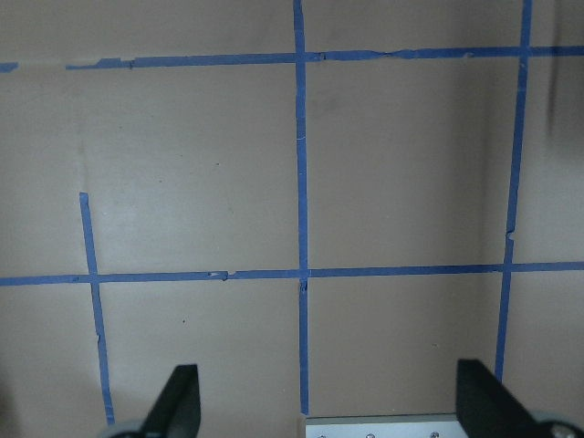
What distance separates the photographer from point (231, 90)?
457mm

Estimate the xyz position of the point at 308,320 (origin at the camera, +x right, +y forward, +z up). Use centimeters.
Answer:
(1.8, 51.1, -12.2)

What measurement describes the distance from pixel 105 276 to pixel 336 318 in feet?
0.91

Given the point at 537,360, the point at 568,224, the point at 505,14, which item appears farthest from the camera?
the point at 537,360

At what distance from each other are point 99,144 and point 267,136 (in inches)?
7.32

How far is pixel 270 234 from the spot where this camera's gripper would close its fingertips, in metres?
0.33

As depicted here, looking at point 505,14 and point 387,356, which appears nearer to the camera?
point 505,14

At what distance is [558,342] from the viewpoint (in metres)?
0.52

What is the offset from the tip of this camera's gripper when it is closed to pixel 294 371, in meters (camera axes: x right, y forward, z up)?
(-0.011, 0.365, -0.131)

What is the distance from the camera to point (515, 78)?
0.45 meters

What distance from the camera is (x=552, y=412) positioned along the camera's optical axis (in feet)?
1.76

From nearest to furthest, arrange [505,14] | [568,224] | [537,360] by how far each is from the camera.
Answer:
1. [505,14]
2. [568,224]
3. [537,360]

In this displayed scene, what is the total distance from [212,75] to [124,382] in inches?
15.19

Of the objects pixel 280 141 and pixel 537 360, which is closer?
pixel 280 141

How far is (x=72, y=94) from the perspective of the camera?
1.503ft

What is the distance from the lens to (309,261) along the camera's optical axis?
49.6cm

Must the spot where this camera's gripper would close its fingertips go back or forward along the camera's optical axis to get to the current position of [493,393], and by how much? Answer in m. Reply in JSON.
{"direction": "back", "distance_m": 0.040}

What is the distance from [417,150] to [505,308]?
0.726 ft

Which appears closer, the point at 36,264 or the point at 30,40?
the point at 30,40

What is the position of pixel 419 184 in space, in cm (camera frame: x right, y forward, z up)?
(14.1, 47.8, 3.9)

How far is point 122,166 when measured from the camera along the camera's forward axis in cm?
47.4

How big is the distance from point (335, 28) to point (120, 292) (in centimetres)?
38.4

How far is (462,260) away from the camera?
1.626ft

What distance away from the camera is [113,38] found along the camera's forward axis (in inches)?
17.59

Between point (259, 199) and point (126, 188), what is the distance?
5.92 inches

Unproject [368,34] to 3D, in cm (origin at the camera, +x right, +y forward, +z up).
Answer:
(7.8, 44.6, 19.4)

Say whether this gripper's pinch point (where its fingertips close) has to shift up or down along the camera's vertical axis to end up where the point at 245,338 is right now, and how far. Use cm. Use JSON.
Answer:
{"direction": "down", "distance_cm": 8.7}
